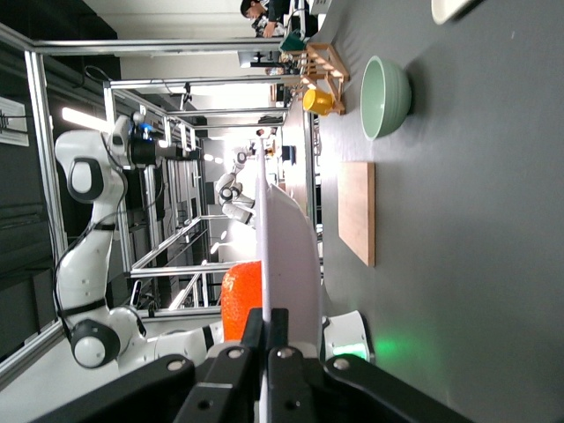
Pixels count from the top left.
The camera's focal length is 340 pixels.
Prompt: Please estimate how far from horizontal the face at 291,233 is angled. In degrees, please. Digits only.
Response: 64

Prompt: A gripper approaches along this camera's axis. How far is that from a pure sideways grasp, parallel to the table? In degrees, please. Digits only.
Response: 2

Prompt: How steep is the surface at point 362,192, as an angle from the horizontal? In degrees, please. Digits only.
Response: 2

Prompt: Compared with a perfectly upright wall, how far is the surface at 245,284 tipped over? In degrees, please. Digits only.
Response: 8

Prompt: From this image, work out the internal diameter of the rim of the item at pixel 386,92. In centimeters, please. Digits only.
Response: 12.6

